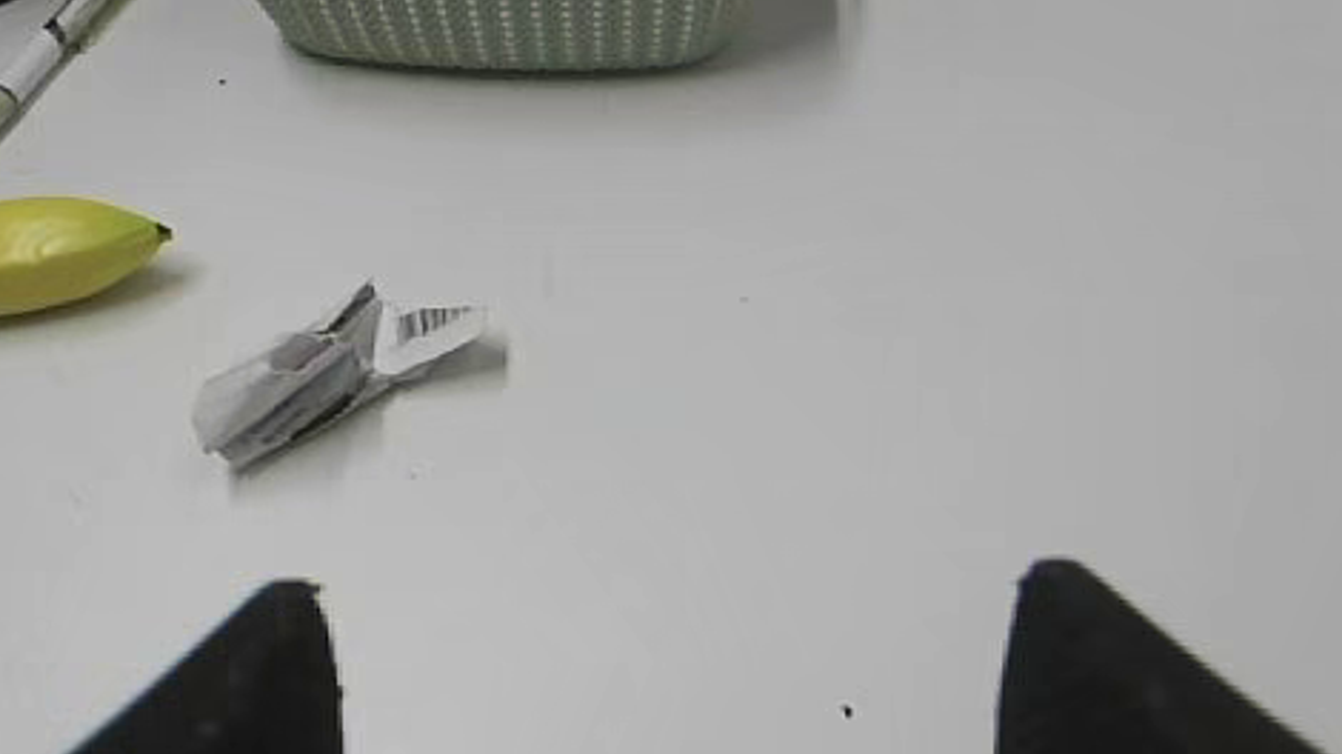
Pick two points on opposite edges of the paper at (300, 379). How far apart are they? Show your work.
Physical span ≈ 8.4 cm
Edge pixels: (198, 434), (437, 306)
Apparent span = √((437 - 198)² + (434 - 306)²) = 271 px
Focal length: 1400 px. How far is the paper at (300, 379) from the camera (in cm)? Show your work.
Distance = focal length · physical span / apparent span = 1400 · 8.4 / 271 = 43.4 cm
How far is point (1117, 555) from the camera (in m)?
0.387
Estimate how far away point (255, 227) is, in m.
0.468
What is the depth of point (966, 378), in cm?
42.6
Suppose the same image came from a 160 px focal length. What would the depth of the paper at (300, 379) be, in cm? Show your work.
Distance = focal length · physical span / apparent span = 160 · 8.4 / 271 = 5.0 cm
